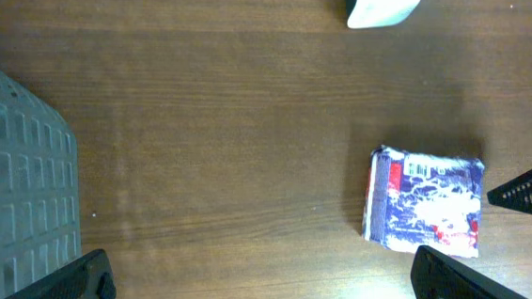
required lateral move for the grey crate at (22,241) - Left.
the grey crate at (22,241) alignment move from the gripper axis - Left by 18 centimetres, then down by 9 centimetres.
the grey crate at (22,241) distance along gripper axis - 11 centimetres.
